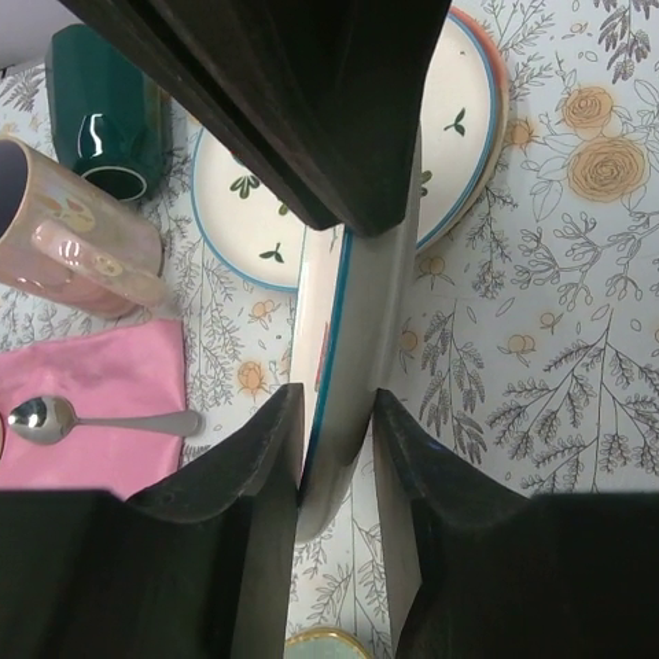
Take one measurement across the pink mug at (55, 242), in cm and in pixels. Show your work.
Real size ≈ 8.0 cm
Endpoints: (37, 294), (78, 178)
Apparent size = √((78 − 37)² + (294 − 178)²) = 123 px
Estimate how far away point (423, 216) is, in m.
0.306
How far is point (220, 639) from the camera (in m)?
0.066
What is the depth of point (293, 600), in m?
0.299
